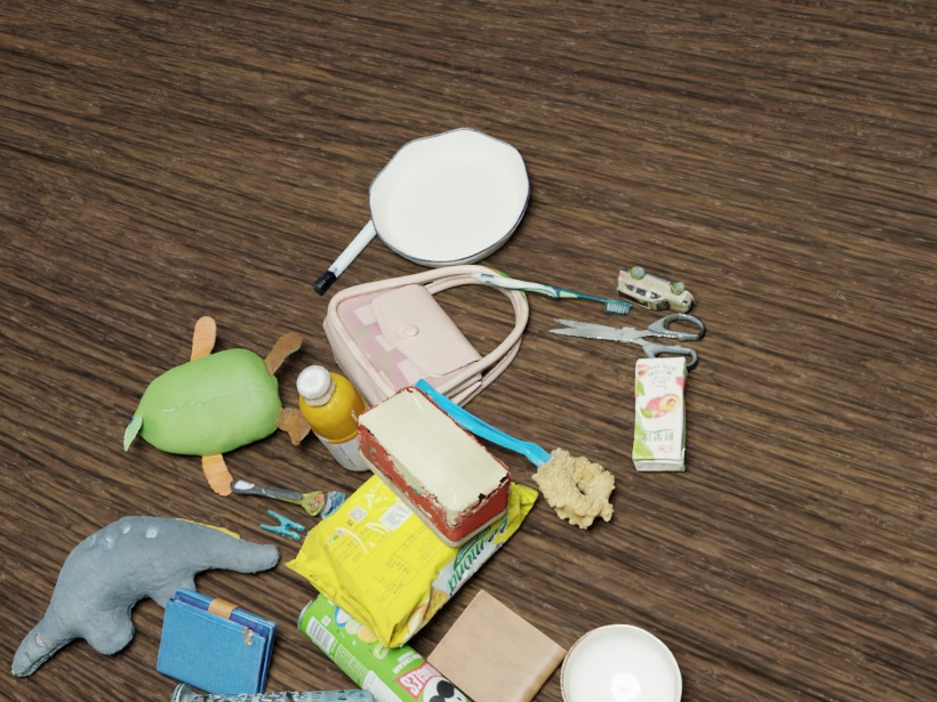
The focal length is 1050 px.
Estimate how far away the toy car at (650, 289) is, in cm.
120.9
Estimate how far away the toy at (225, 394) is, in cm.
129.4
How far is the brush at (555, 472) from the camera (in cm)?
114.0
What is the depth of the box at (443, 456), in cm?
109.4
